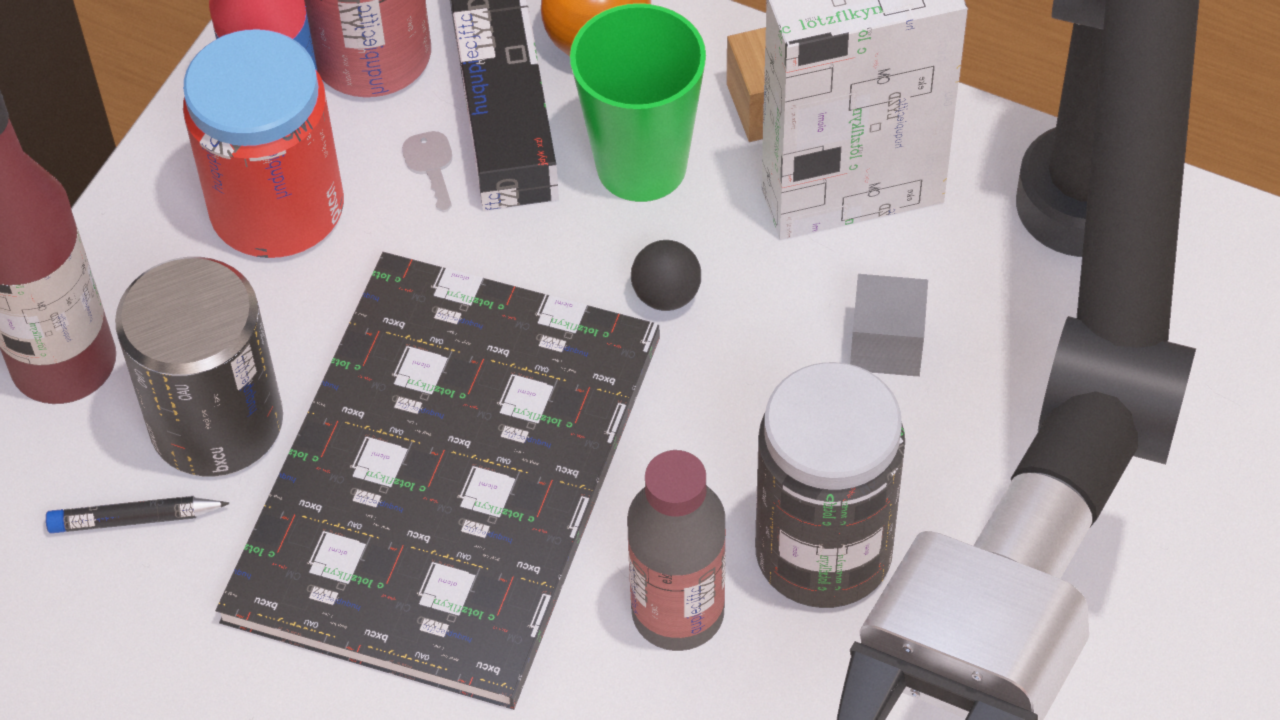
Compared with pixel 756,3, is the jar at pixel 263,143 closer to the camera?
(A) No (B) Yes
(B)
Distance, the cup at pixel 638,73 to pixel 90,233?
(A) 0.6 m (B) 0.3 m
(B)
The cup at pixel 638,73 is how far from the camera?
(A) 1.6 m (B) 2.5 m (C) 1.0 m
(A)
How far into the scene is pixel 76,182, counting from the camera?
(A) 1.3 m (B) 2.2 m (C) 3.5 m
(B)
Quick one: depth of the marker at pixel 129,513?
(A) 1.5 m (B) 3.2 m
(A)
From the viewpoint of this shot, is the box at pixel 857,108 under 2.5 m away?
(A) No (B) Yes
(B)
Tell me the distance between pixel 756,3 and the jar at pixel 263,143.
(A) 0.6 m (B) 1.3 m (C) 2.0 m (D) 0.9 m
(B)
